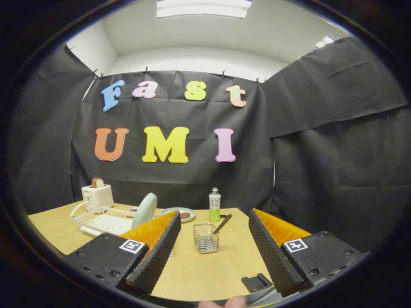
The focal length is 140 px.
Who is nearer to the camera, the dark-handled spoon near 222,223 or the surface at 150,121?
It looks like the dark-handled spoon near 222,223 is nearer.
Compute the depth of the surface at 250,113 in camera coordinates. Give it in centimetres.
About 115 centimetres.
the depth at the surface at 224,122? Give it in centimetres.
Approximately 112 centimetres.
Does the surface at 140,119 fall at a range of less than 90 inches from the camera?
Yes
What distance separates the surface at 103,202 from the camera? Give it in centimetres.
It's about 59 centimetres away.
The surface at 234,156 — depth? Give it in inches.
Estimated at 43 inches.
